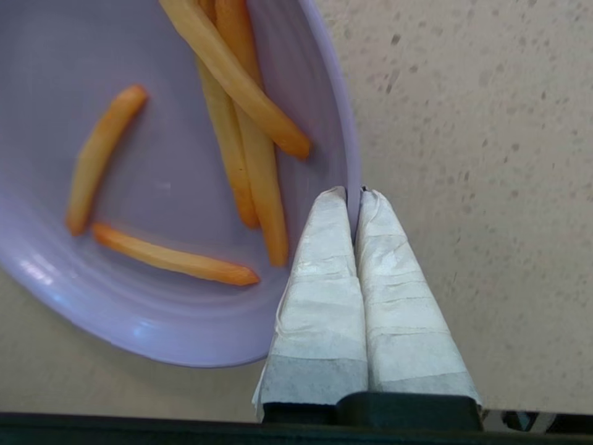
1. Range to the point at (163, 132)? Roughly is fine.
~7 in.
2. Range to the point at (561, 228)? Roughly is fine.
~7 in.
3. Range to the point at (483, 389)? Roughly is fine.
~9 in.
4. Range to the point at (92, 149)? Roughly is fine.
~7 in.
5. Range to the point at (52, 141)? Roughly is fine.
~8 in.
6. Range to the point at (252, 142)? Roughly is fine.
~6 in.
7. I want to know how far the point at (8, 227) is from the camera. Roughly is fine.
~8 in.
